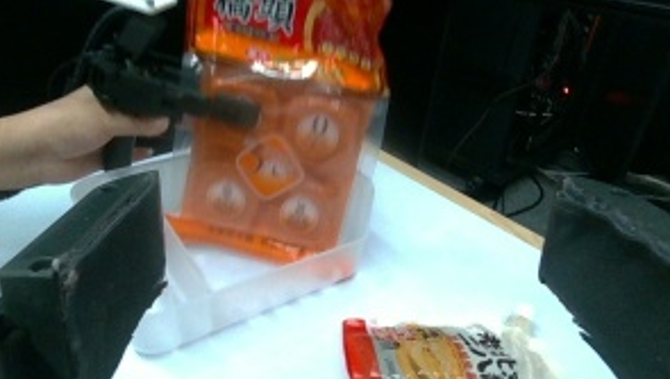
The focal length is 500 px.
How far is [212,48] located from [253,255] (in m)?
0.194

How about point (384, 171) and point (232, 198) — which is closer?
point (232, 198)

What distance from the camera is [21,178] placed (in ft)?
1.241

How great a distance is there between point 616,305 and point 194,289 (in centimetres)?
37.7

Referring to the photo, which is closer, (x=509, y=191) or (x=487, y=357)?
(x=487, y=357)

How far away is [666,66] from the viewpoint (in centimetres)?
143.2

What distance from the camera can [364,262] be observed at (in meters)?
0.491

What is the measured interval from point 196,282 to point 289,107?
16.6 cm

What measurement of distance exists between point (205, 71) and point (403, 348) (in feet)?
0.888

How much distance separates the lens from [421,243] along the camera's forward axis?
52.7 centimetres

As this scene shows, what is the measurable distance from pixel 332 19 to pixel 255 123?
0.355 ft

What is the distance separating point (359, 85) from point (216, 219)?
17.8cm

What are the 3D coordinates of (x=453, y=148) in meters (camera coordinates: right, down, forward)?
(0.397, -0.139, 1.699)

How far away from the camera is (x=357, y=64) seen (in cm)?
41.0

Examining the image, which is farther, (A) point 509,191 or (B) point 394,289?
(A) point 509,191

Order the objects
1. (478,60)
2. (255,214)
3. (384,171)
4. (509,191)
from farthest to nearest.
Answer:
1. (509,191)
2. (478,60)
3. (384,171)
4. (255,214)

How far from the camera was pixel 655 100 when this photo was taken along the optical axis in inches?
58.17

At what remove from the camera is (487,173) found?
1725 millimetres

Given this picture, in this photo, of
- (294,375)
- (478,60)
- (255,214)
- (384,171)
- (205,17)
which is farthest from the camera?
(478,60)

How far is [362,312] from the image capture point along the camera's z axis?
0.432 metres

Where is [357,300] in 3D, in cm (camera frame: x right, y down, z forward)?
(1.9, 9.9, 44.5)

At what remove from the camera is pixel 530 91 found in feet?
5.736

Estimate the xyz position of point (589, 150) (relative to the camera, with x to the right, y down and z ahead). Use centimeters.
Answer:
(96.4, -14.8, 193.4)
